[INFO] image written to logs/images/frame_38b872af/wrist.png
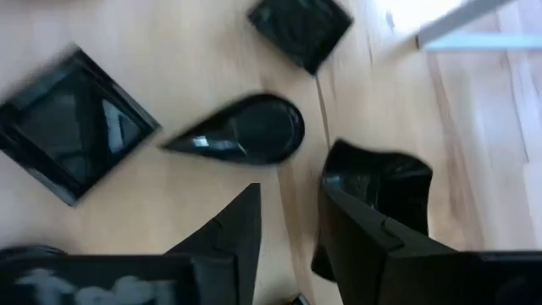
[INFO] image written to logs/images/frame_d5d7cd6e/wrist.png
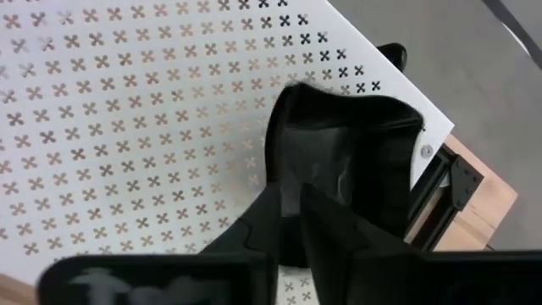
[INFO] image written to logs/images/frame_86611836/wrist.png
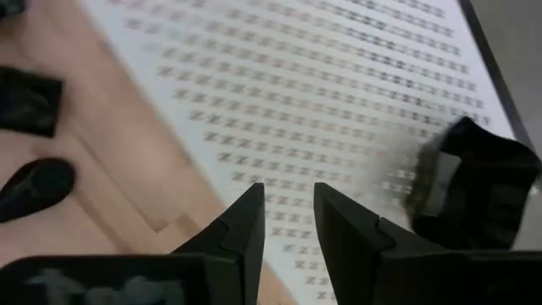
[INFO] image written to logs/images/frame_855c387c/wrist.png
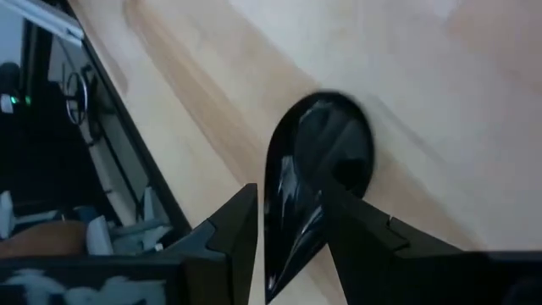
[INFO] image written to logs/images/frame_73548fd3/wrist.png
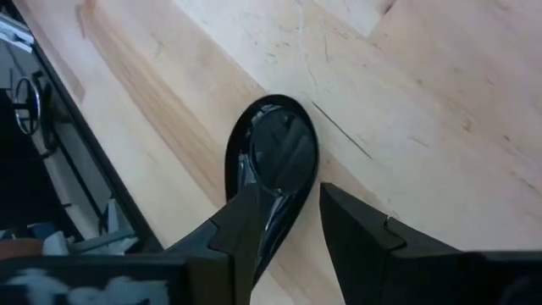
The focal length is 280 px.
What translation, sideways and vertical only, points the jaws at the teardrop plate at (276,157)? Needs 8 mm left and 8 mm up to point at the teardrop plate at (276,157).
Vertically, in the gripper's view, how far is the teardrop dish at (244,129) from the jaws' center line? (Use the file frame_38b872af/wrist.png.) 7 mm up in the wrist view.
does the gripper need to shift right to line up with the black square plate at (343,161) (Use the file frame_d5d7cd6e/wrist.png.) yes
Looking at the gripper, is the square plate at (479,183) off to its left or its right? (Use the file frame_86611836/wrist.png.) Easy: right.
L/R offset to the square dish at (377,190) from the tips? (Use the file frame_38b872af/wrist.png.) 64 mm right.
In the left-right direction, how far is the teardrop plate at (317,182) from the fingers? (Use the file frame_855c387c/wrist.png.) Probably 10 mm right.
